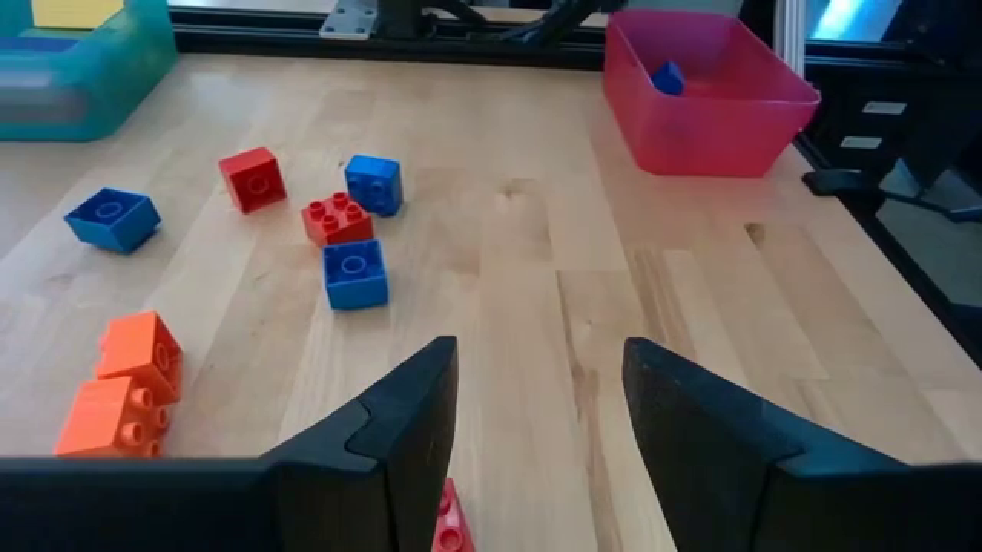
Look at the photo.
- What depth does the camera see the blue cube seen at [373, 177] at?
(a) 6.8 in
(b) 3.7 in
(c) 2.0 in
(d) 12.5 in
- (d)
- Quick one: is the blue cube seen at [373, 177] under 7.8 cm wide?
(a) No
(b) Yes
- (b)
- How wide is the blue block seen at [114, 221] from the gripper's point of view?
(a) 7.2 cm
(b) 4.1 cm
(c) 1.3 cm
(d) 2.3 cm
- (b)
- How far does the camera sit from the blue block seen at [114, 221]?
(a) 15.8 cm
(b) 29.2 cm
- (b)
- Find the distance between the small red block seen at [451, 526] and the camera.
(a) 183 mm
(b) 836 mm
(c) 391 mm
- (a)
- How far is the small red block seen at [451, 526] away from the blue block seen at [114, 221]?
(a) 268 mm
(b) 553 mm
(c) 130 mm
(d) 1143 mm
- (a)
